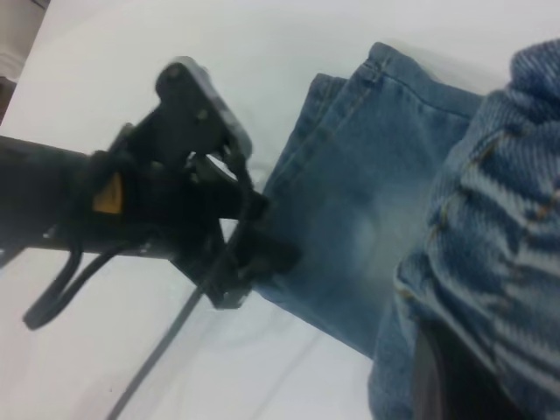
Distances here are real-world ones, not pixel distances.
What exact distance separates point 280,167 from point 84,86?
41.9 centimetres

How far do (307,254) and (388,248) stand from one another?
0.063 metres

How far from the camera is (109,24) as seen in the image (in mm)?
719

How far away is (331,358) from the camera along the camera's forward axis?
0.355m

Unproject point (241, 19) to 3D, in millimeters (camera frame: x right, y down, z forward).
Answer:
(-34, -202, 554)

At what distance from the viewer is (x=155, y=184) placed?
1.039 feet

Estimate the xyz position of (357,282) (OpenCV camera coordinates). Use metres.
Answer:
(0.055, 0.045, 0.356)

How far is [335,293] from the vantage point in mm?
364

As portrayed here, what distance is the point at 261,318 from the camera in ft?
1.337

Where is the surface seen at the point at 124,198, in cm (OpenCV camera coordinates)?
(-8.5, -0.9, 30.3)

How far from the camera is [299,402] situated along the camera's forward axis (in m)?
0.362

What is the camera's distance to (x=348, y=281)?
0.360 m

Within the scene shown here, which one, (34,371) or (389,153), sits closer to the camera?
(389,153)

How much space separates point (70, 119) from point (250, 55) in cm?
31.8

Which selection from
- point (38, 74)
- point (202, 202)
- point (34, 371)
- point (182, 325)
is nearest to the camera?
point (202, 202)

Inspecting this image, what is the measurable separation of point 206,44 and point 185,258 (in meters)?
0.319

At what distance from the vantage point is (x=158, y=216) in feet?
1.047

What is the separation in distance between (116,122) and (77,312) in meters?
0.229

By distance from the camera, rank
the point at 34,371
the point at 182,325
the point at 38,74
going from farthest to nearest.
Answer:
the point at 38,74 → the point at 34,371 → the point at 182,325

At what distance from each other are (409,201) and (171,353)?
0.261 metres

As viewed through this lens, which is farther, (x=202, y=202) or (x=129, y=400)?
(x=129, y=400)

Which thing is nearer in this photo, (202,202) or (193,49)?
(202,202)

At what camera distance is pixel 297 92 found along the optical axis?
1.577 feet
